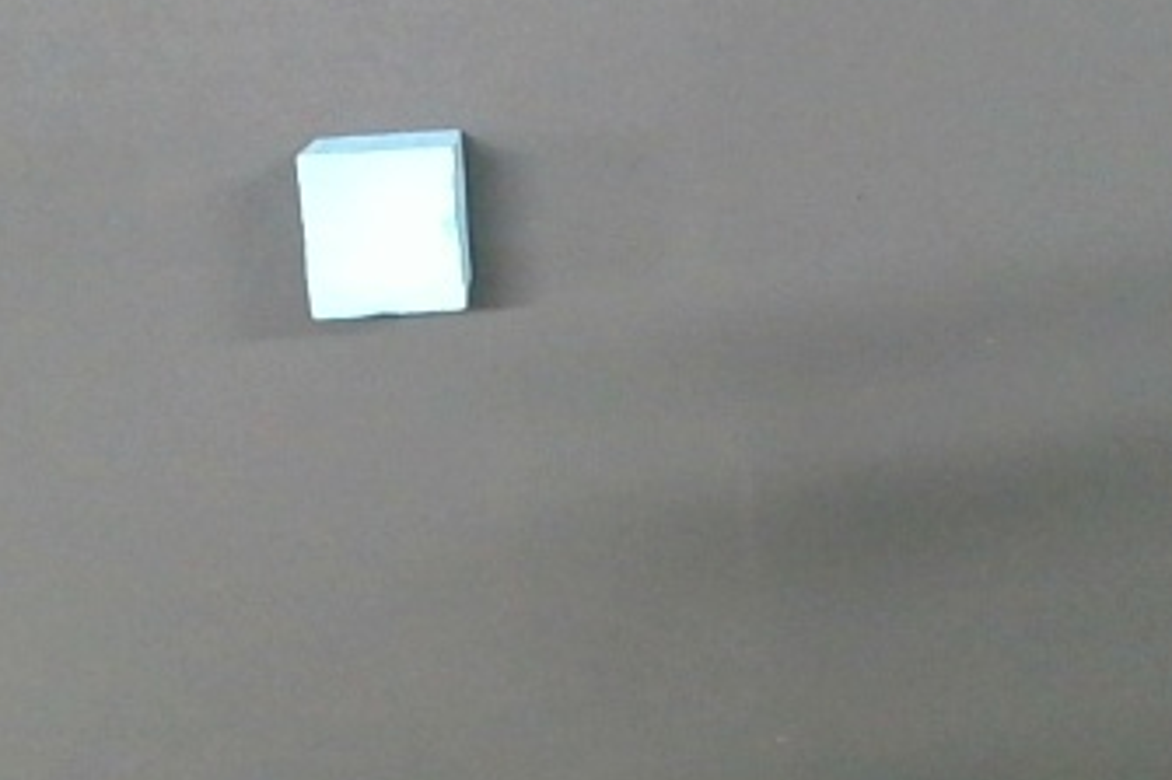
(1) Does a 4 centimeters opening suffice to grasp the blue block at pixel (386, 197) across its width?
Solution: No.
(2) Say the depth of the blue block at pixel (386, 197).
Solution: 50.3 centimeters.
